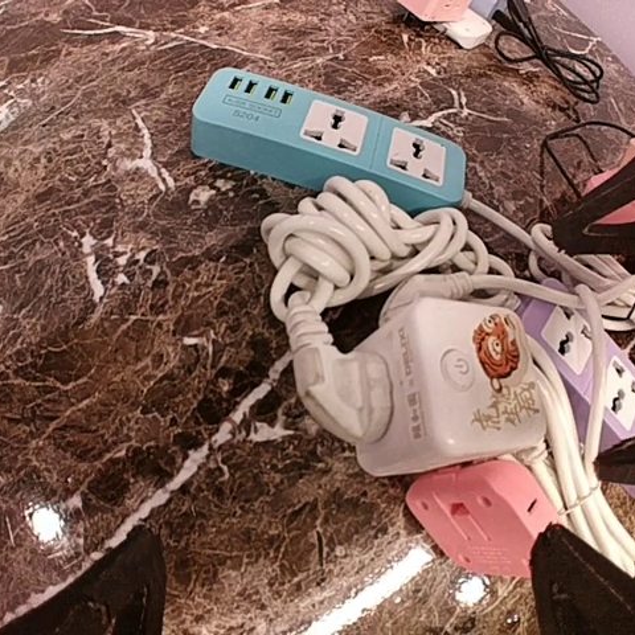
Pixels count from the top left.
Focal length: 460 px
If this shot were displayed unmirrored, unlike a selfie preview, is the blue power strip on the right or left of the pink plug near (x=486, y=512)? left
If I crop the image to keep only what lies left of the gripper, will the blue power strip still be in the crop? yes
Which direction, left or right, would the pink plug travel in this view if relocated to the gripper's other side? left
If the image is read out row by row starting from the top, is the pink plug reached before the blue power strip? no
